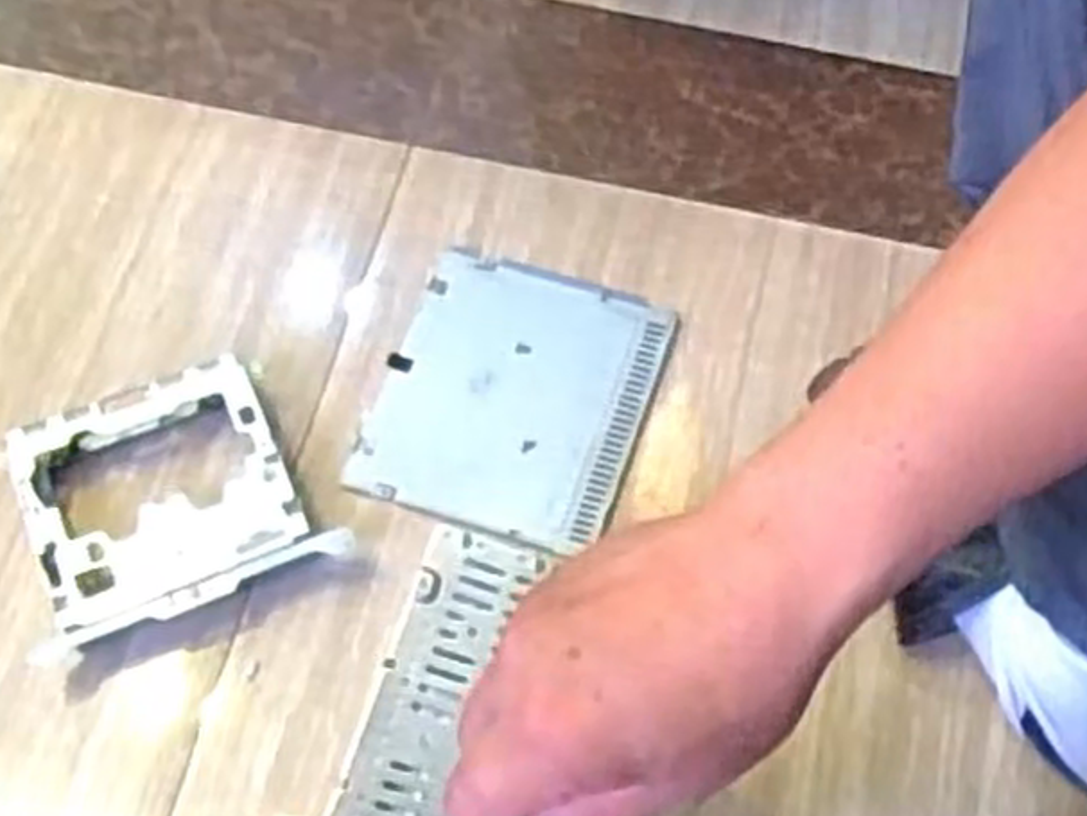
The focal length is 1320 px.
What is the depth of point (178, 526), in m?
0.726
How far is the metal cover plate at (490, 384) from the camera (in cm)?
79.8
